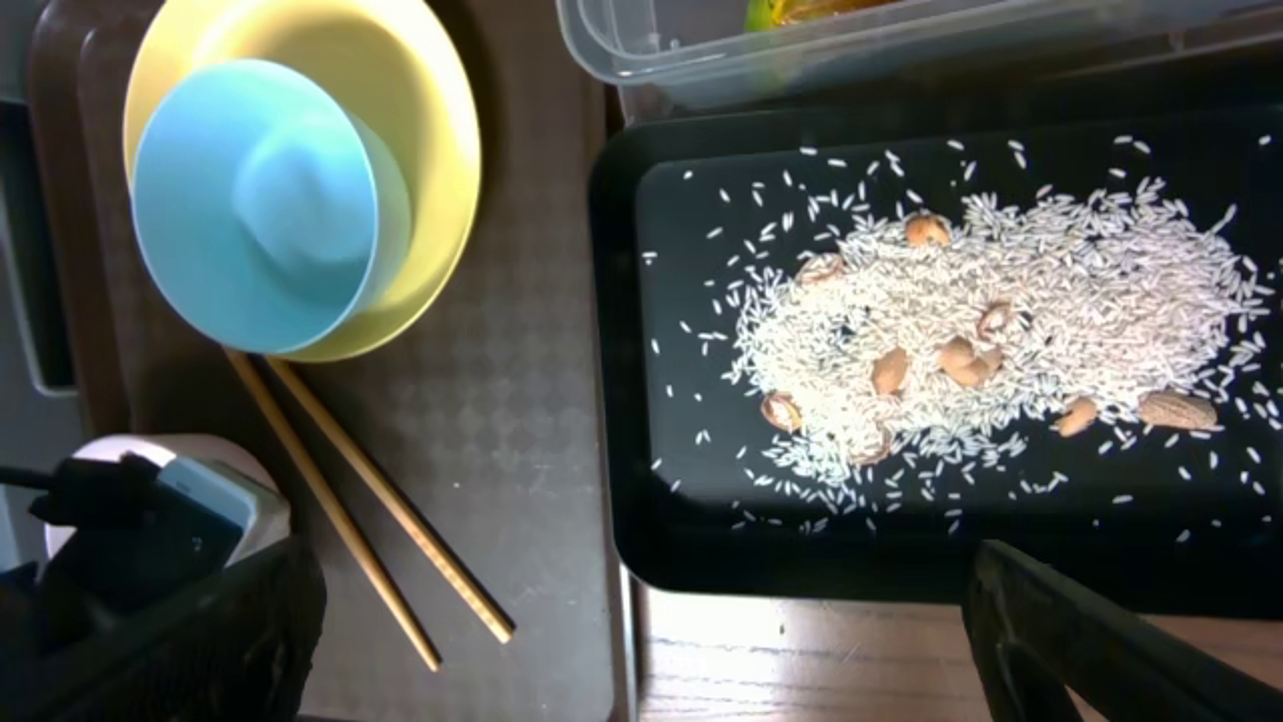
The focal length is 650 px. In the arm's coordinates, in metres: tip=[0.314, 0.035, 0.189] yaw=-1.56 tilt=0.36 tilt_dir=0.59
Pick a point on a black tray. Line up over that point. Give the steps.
Black tray: at (1209, 574)
Going straight down, the gripper lands at: (727, 378)
Offset right in the picture ≈ 0.189 m
Offset up in the picture ≈ -0.068 m
Picture right, in the arm's axes = (cos(yaw), sin(yaw)) = (cos(-1.56), sin(-1.56)) = (0.011, -1.000)
Picture up, in the arm's axes = (-sin(yaw), cos(yaw)) = (1.000, 0.011)
Move = offset right · picture right + offset up · picture up = 0.189 · (0.011, -1.000) + (-0.068) · (1.000, 0.011) = (-0.066, -0.190) m
Goal = tip + move = (0.314, 0.035) + (-0.066, -0.190) = (0.248, -0.155) m
Distance to move = √((-0.066)² + (-0.190)²) = 0.201 m
Lined up already (within 0.02 m)? 0.201 ≥ 0.02, so no
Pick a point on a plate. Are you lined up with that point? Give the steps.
Plate: at (371, 47)
Going straight down, the gripper lands at: (727, 378)
Offset right in the picture ≈ -0.163 m
Offset up in the picture ≈ 0.148 m
Picture right, in the arm's axes = (cos(yaw), sin(yaw)) = (cos(-1.56), sin(-1.56)) = (0.011, -1.000)
Picture up, in the arm's axes = (-sin(yaw), cos(yaw)) = (1.000, 0.011)
Move = offset right · picture right + offset up · picture up = -0.163 · (0.011, -1.000) + 0.148 · (1.000, 0.011) = (0.146, 0.165) m
Goal = tip + move = (0.314, 0.035) + (0.146, 0.165) = (0.460, 0.200) m
Distance to move = √(0.146² + 0.165²) = 0.220 m
Lined up (within 0.02 m)? 0.220 ≥ 0.02, so no
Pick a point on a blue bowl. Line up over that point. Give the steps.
Blue bowl: at (269, 187)
Going straight down, the gripper lands at: (727, 378)
Offset right in the picture ≈ -0.223 m
Offset up in the picture ≈ 0.087 m
Picture right, in the arm's axes = (cos(yaw), sin(yaw)) = (cos(-1.56), sin(-1.56)) = (0.011, -1.000)
Picture up, in the arm's axes = (-sin(yaw), cos(yaw)) = (1.000, 0.011)
Move = offset right · picture right + offset up · picture up = -0.223 · (0.011, -1.000) + 0.087 · (1.000, 0.011) = (0.085, 0.224) m
Goal = tip + move = (0.314, 0.035) + (0.085, 0.224) = (0.399, 0.259) m
Distance to move = √(0.085² + 0.224²) = 0.240 m
Lined up already (within 0.02 m)? 0.240 ≥ 0.02, so no
